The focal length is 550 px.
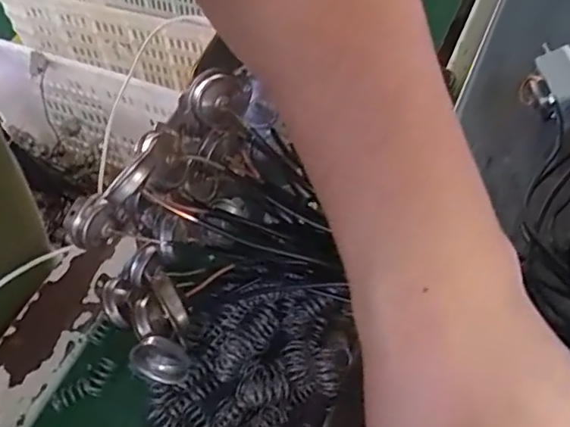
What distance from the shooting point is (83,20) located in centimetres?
102.6

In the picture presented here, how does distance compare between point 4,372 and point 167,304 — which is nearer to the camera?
point 167,304

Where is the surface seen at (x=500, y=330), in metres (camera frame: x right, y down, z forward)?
(0.058, 0.032, 0.149)

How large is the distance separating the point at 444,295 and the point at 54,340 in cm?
21.1

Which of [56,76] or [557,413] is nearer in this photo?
[557,413]

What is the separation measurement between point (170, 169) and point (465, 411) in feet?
0.50

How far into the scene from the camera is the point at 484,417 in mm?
134

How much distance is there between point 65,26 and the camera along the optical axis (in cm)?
104.5

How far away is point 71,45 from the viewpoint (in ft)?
3.51

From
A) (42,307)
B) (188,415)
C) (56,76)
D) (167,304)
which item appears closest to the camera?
(167,304)

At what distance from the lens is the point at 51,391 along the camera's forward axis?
0.27 meters

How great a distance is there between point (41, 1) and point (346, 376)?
102.2 cm

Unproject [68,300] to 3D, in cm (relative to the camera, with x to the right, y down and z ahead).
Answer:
(-11.5, 4.6, 29.2)

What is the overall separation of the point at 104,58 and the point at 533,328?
1042 millimetres

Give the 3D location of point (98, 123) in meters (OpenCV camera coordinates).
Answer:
(-0.344, -0.165, 1.016)

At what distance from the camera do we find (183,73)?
1.04 metres

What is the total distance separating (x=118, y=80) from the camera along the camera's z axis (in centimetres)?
90.8

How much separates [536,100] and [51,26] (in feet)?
3.26

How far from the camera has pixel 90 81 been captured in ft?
3.04

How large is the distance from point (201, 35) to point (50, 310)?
74.7cm

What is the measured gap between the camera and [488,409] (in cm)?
13.5

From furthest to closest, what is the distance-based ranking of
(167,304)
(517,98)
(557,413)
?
(517,98)
(167,304)
(557,413)

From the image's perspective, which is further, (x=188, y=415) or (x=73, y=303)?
(x=73, y=303)
